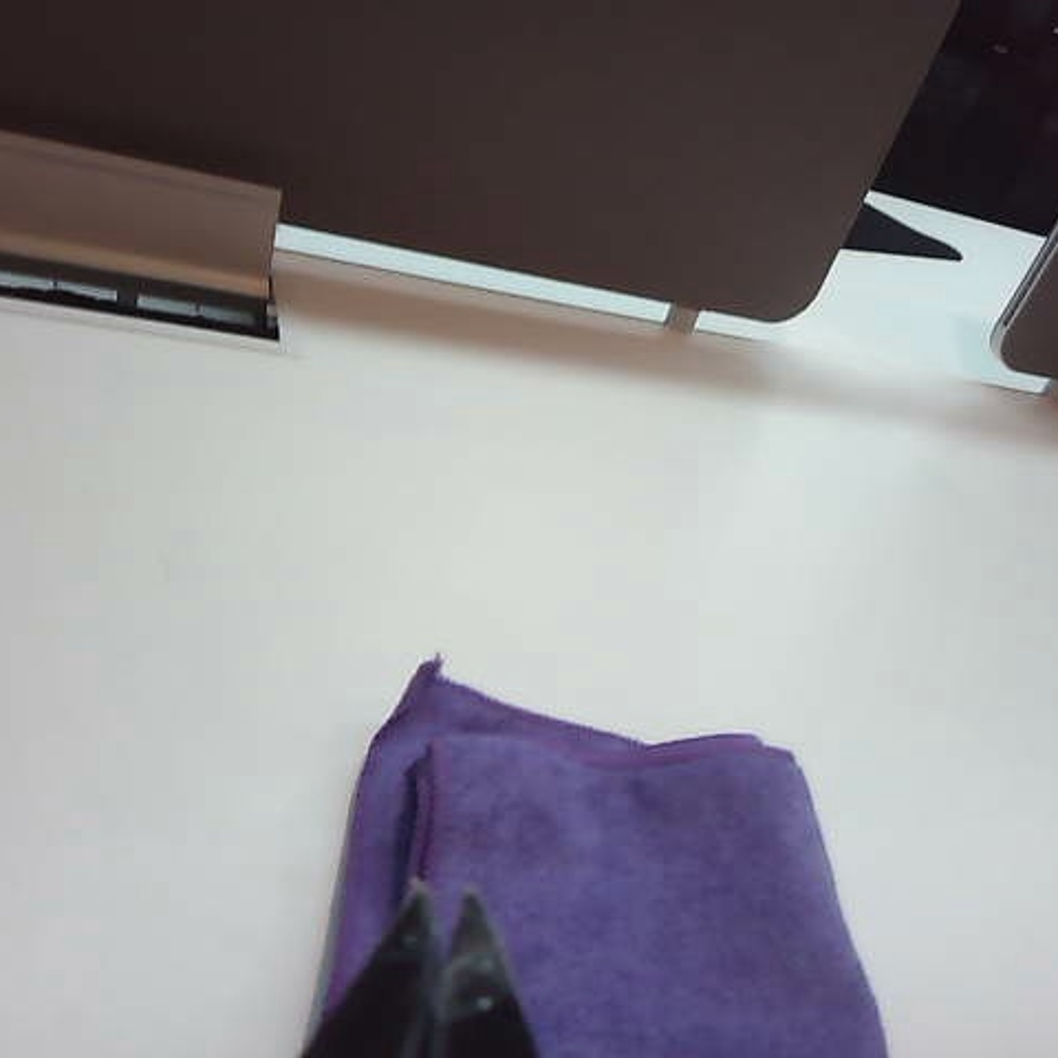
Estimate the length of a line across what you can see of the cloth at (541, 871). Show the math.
Actual size: about 15.4 cm
Endpoints: (352, 826), (851, 945)
Size in pixels = sqrt((851 - 352)^2 + (945 - 826)^2) = 513 px
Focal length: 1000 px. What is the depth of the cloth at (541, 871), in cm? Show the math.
Distance from the camera = focal length * actual size / size in pixels = 1000 * 15.4 / 513 = 30.0 cm
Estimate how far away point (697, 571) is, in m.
0.494
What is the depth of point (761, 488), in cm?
59.5
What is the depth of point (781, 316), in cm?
79.0
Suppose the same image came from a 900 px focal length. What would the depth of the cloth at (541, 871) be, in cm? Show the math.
Distance from the camera = focal length * actual size / size in pixels = 900 * 15.4 / 513 = 27.0 cm
